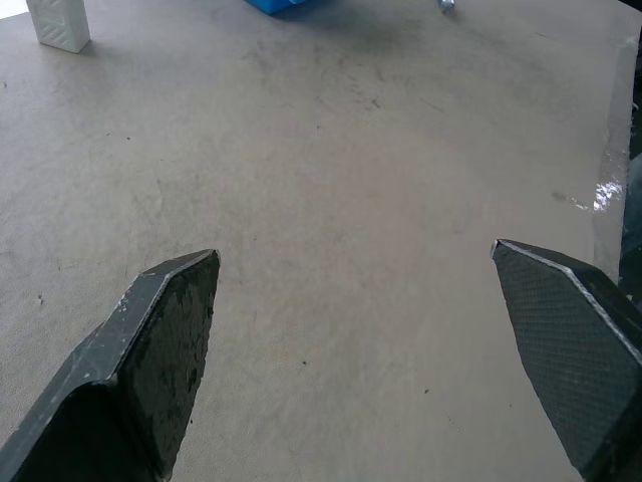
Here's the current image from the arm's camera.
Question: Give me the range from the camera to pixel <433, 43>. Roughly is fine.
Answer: 13 in

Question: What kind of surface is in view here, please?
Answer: A flat, greyish-beige surface with scuff marks

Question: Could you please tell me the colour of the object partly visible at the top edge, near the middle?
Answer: Bright blue

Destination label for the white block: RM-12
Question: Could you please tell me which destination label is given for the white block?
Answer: The destination label for the white block is RM-12.

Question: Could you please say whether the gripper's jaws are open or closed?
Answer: The gripper's jaws are open, with nothing between them.

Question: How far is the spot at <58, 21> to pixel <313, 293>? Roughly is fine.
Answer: 7 in

